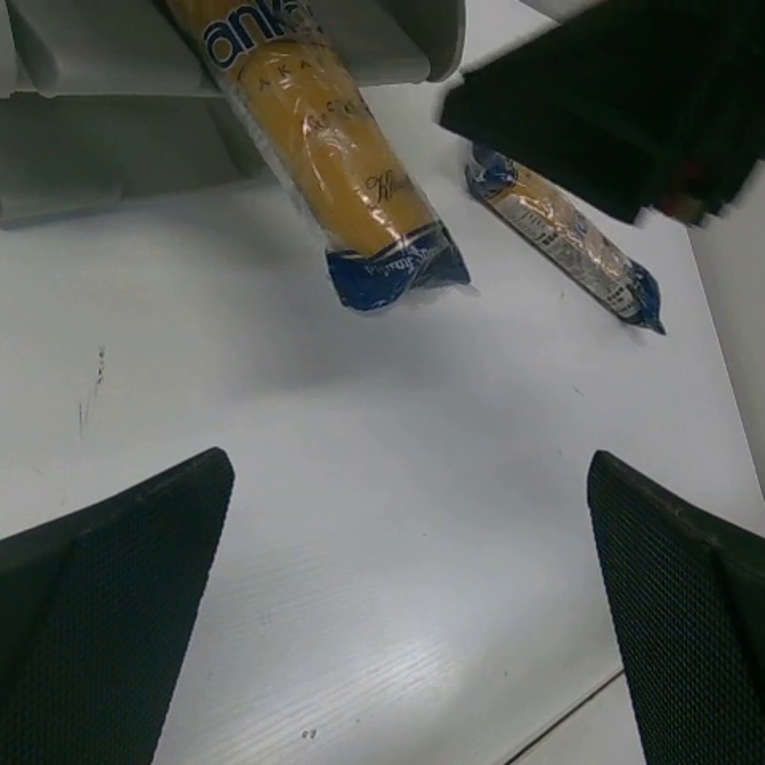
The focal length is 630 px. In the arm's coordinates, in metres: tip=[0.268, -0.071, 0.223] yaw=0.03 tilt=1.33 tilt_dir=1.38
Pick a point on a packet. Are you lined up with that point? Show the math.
Packet: pixel (276, 67)
Going straight down, the gripper lands at: (127, 541)
Offset right in the picture ≈ -0.017 m, after correcting for the viewing angle (in raw pixels, the point is right of the landing spot)
Offset up in the picture ≈ 0.167 m
Picture right, in the arm's axes = (cos(yaw), sin(yaw)) = (cos(0.03), sin(0.03)) = (1.000, 0.030)
Picture up, in the arm's axes = (-sin(yaw), cos(yaw)) = (-0.030, 1.000)
Move = offset right · picture right + offset up · picture up = -0.017 · (1.000, 0.030) + 0.167 · (-0.030, 1.000) = (-0.022, 0.166) m
New position = tip + move = (0.268, -0.071) + (-0.022, 0.166) = (0.246, 0.095) m
Distance to move = √((-0.022)² + 0.166²) = 0.167 m
Lined up (within 0.02 m)? 0.167 ≥ 0.02, so no
